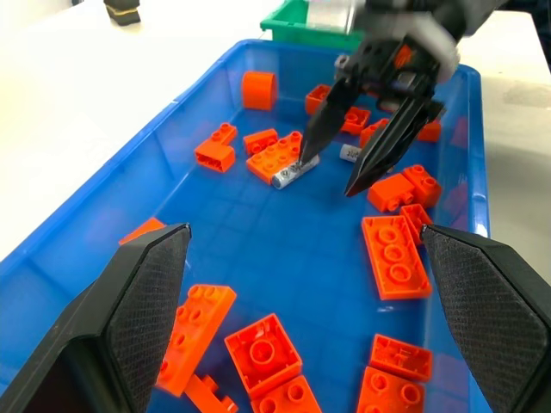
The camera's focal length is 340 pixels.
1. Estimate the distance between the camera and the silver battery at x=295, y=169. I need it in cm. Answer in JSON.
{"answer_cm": 27.8}
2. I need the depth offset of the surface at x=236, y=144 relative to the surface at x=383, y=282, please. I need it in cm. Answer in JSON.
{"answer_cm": 11.5}
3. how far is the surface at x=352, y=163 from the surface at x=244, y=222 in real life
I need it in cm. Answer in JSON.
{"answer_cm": 10.9}
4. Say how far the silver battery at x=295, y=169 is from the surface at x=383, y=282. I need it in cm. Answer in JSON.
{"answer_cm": 11.8}
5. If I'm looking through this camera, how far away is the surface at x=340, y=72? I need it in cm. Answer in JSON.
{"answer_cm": 25.4}
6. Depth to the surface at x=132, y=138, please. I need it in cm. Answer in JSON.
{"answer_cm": 23.6}
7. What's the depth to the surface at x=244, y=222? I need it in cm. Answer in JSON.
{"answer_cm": 25.6}
